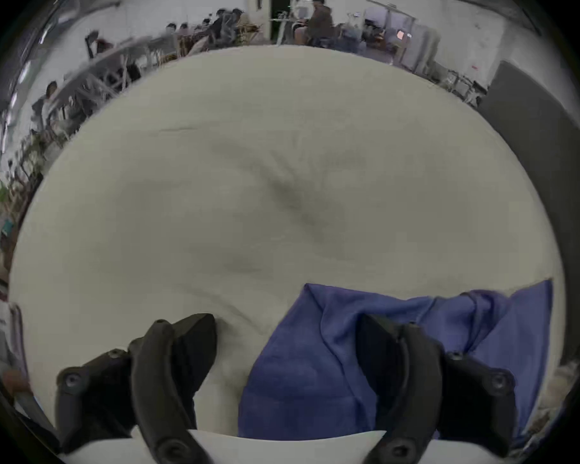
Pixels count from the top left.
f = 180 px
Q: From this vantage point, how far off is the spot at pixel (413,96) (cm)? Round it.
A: 30
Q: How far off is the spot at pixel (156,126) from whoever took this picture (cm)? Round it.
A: 21
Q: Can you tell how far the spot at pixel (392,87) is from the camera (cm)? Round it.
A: 31
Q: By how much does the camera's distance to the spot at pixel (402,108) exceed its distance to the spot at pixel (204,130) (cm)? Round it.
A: 6
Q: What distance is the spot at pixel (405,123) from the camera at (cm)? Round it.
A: 22
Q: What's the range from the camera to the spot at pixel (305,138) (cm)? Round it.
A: 18
